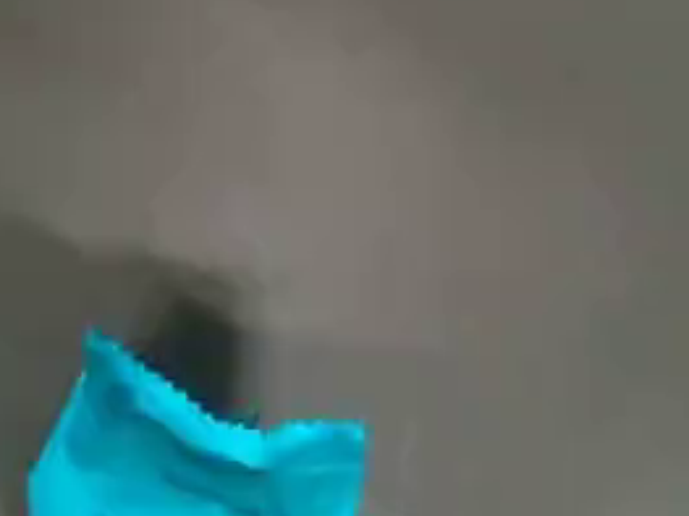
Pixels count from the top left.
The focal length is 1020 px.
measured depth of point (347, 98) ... 8.3 inches.
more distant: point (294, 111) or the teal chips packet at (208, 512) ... Point (294, 111).
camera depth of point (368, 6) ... 8.4 inches.
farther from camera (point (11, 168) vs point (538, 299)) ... Point (538, 299).
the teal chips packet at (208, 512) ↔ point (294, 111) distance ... 3.4 inches.
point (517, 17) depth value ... 9.2 inches.
